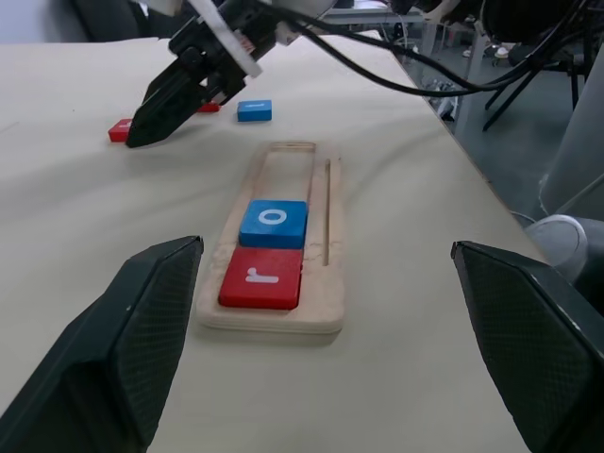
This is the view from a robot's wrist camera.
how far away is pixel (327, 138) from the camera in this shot 27.9 cm
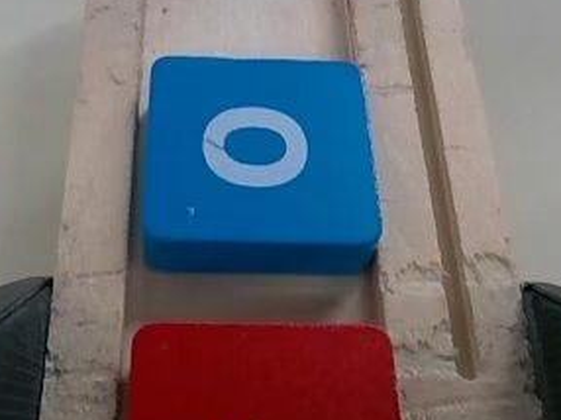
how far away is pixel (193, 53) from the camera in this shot 12.4 cm
